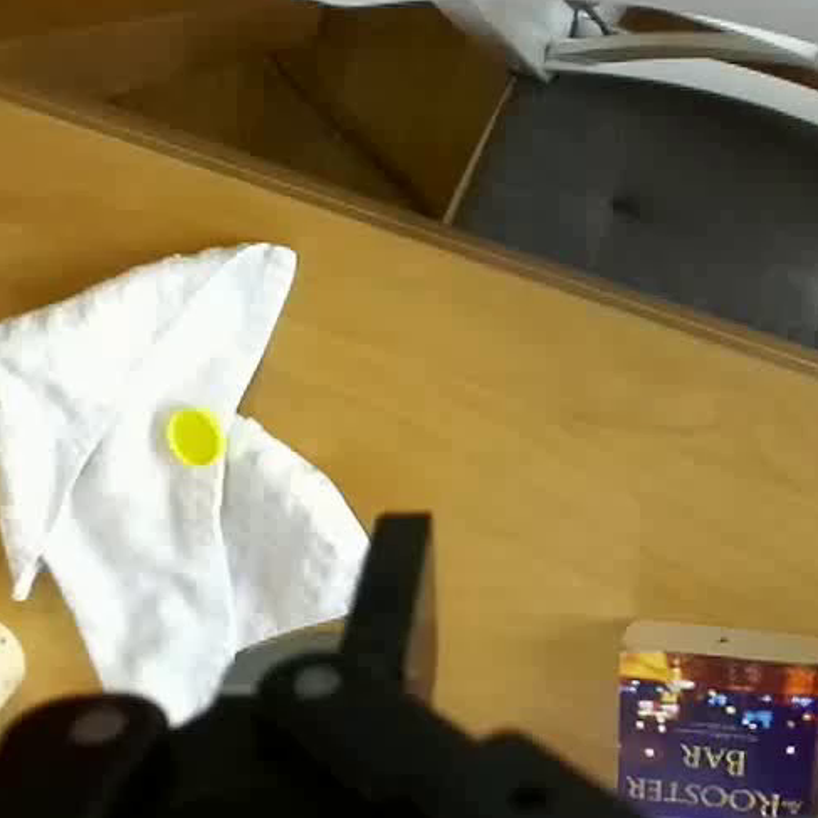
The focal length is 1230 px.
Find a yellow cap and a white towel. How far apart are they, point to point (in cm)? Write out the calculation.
Yellow cap: pixel (192, 429), depth ≈ 62.9 cm
White towel: pixel (200, 555), depth ≈ 66.1 cm
Gap across the image ≈ 6.8 cm
Depth gap = 66.1 - 62.9 = 3.2 cm
Straight-line distance = √(gap across the image² + depth gap²) = √(6.8² + 3.2²) = 7.5 cm
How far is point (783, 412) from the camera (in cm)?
59.7
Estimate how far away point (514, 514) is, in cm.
64.0
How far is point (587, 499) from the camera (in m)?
0.630
